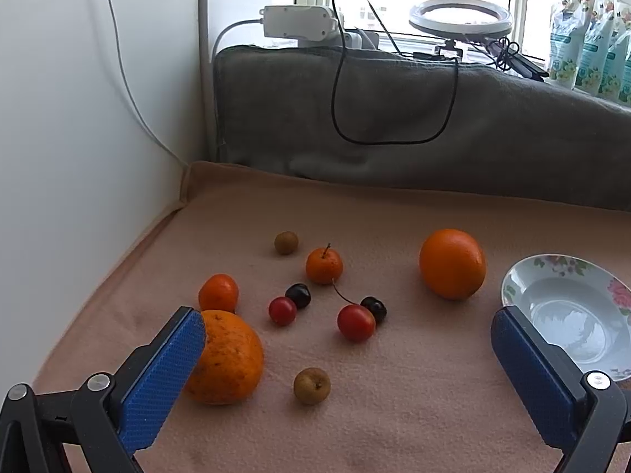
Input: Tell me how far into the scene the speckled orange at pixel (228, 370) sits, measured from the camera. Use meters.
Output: 0.199 m
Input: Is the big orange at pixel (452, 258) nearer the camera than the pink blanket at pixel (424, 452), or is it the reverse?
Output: the pink blanket
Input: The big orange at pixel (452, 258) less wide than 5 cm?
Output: no
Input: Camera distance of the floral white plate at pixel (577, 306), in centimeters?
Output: 29.9 cm
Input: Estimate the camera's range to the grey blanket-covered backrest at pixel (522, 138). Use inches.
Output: 16.5 in
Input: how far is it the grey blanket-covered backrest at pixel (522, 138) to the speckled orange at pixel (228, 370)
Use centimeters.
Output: 44.0 cm
